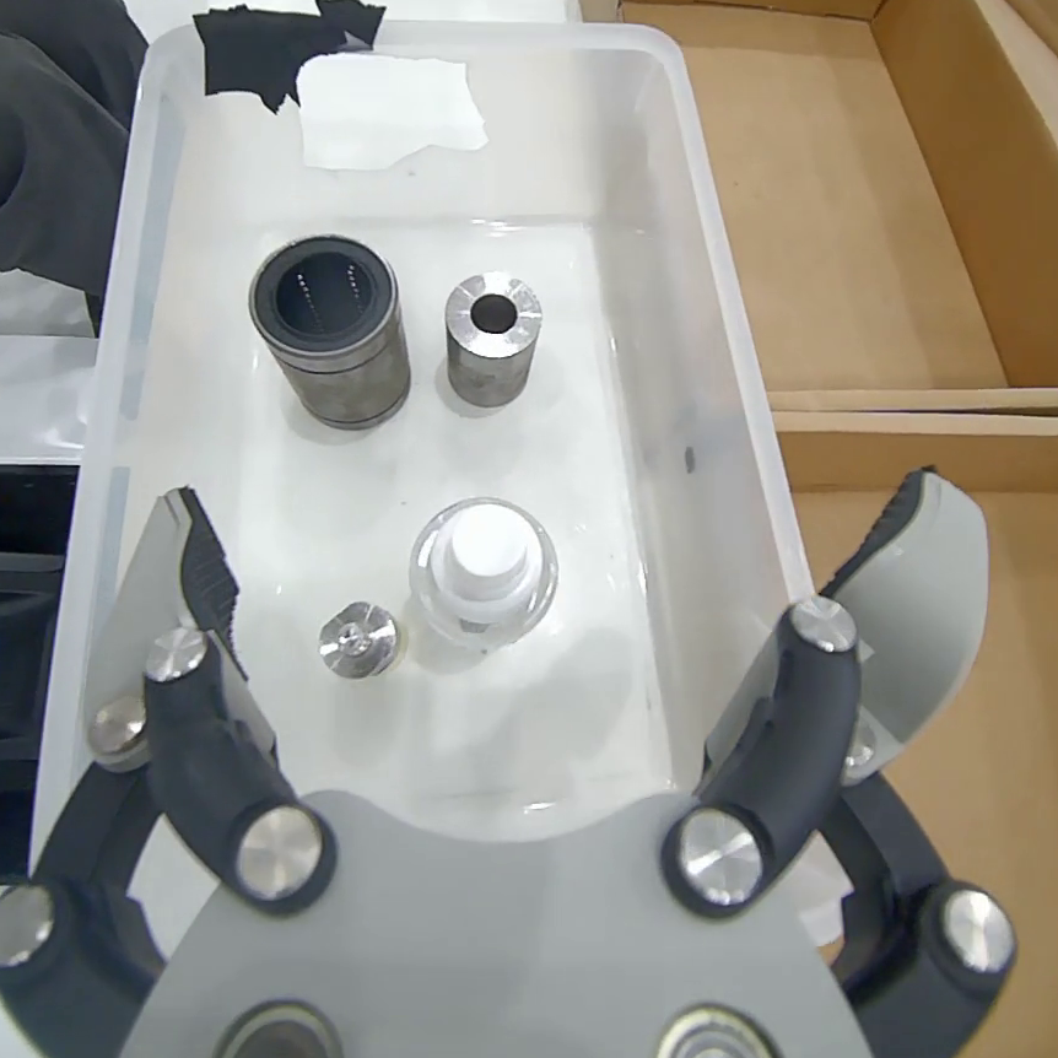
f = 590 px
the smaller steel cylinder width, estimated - 0.035 metres.
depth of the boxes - 0.333 metres.
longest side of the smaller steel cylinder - 0.060 metres.
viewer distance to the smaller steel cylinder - 0.230 metres.
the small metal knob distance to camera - 0.190 metres.
